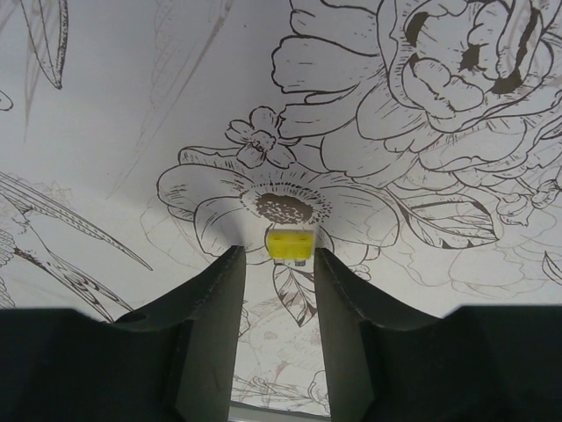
Is the surface at (539, 204) farther from the camera than the surface at (141, 79), or is it the other way around?
surface at (539, 204)
which one is more distant the surface at (349, 291) or the surface at (34, 165)
surface at (34, 165)
How much depth separates the surface at (130, 120) from the surface at (140, 271) (millimetres)?
49
How far does the camera sit from the surface at (498, 204) (millimetres)?
136
Now find how far the surface at (34, 165) is from the surface at (130, 120). I need it in millimetres.
47
